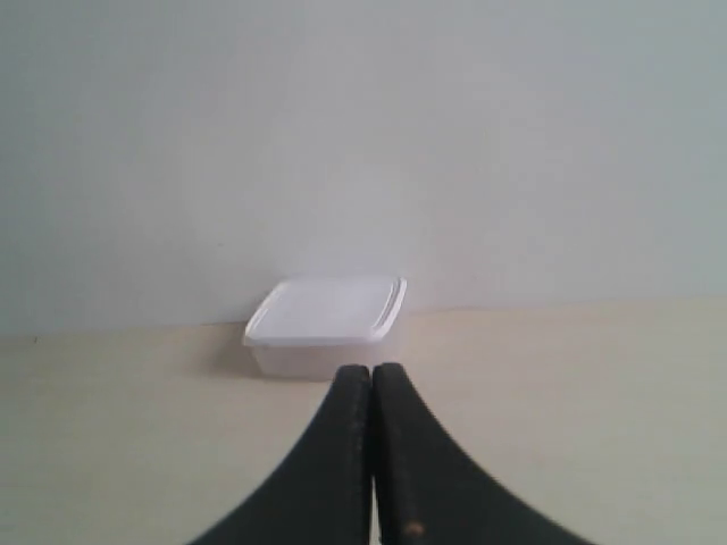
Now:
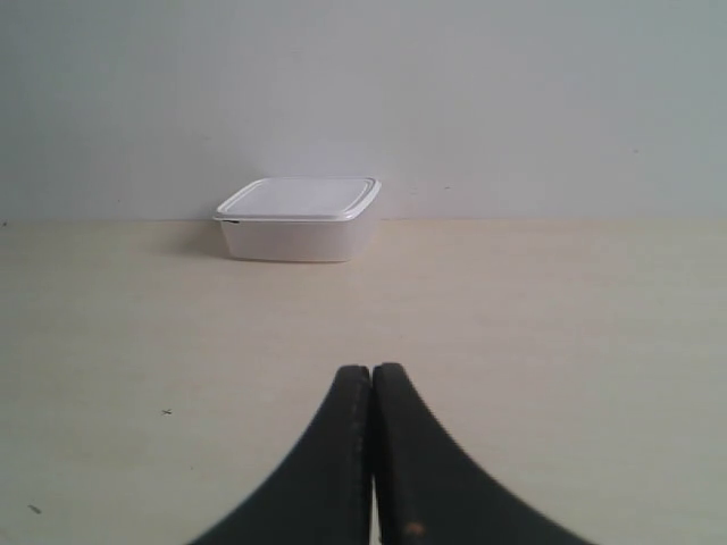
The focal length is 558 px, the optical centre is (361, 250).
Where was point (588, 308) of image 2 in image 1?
[642, 432]
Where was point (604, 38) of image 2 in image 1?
[623, 131]
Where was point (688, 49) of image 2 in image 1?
[713, 135]
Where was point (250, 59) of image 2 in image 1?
[261, 175]
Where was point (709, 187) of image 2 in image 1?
out of view
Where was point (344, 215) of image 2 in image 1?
[373, 333]
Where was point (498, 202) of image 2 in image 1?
[527, 290]
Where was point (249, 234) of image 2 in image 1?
[279, 355]
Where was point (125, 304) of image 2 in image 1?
[164, 448]
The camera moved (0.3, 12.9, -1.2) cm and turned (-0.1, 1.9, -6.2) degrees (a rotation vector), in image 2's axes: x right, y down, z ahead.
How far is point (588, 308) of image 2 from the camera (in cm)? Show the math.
In image 1: (642, 432)
Lens distortion: small
With the camera's turn undone = (642, 432) rotated by (0.1, -1.9, 6.2) degrees = (598, 456)
Disparity in y = 456 − 308 = 148 px
Pixels from centre = 456 − 250 = 206 px
Depth = (focal length × move down − pixels from centre × move ahead) ÷ disparity = (558 × 12.9 − 206 × (-1.2)) ÷ 148 = (7198.2 − (-247.2)) ÷ 148 = 7445.4 ÷ 148 = 50.3 cm
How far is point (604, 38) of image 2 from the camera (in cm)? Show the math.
In image 1: (623, 131)
Lens distortion: small
With the camera's turn undone = (623, 131) rotated by (0.1, -1.9, 6.2) degrees = (612, 159)
Disparity in y = 159 − 38 = 121 px
Pixels from centre = 159 − 250 = -91 px
Depth = (focal length × move down − pixels from centre × move ahead) ÷ disparity = (558 × 12.9 − (-91) × (-1.2)) ÷ 121 = (7198.2 − 109.2) ÷ 121 = 7089 ÷ 121 = 58.6 cm
